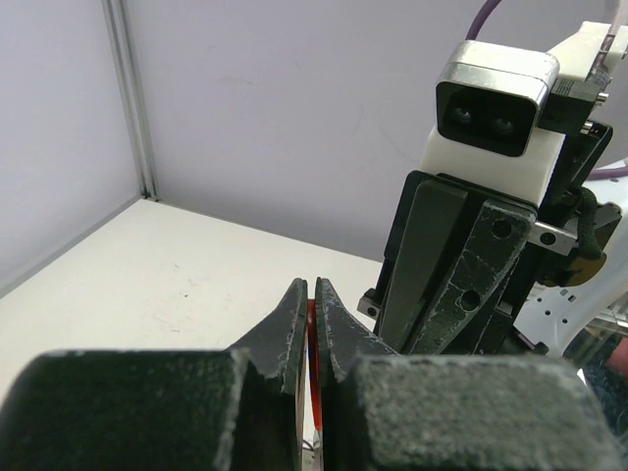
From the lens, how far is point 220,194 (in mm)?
868

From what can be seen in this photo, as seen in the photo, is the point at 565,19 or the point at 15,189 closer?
the point at 565,19

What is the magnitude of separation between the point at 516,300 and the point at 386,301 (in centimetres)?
6.6

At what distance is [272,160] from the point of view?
2.531 ft

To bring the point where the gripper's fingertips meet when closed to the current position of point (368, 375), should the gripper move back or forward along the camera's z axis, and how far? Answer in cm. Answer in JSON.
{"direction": "back", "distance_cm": 11.6}

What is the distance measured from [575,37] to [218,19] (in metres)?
0.64

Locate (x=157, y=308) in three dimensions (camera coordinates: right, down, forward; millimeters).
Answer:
(-253, 112, 619)

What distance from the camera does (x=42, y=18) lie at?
594 millimetres

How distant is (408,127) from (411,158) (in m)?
0.06

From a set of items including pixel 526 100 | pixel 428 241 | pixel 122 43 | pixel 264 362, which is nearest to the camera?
pixel 264 362

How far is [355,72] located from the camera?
2.041 ft

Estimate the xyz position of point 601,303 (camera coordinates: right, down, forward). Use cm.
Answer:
(31.5, 7.0, 41.6)

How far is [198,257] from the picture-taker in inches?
28.60

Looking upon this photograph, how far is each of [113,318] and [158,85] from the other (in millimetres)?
465

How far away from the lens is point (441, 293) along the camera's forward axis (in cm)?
16.9

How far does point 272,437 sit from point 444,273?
0.450 feet

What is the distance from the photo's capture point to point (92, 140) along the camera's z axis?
74.3 centimetres

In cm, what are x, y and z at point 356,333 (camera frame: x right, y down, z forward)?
(1.0, 2.2, 9.1)

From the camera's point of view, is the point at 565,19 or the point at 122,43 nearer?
the point at 565,19

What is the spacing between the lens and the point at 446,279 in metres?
0.17

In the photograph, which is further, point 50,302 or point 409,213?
point 50,302

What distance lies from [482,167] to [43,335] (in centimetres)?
63.3

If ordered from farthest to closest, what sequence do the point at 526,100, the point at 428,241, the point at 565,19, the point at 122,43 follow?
the point at 122,43, the point at 565,19, the point at 428,241, the point at 526,100

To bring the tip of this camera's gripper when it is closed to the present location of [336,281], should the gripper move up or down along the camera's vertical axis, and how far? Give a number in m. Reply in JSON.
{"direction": "down", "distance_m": 0.059}

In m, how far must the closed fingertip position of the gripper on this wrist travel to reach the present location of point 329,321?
0.05

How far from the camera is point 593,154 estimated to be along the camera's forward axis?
0.24m

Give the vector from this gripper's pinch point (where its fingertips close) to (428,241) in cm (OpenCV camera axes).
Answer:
(5.2, -1.7, 2.6)
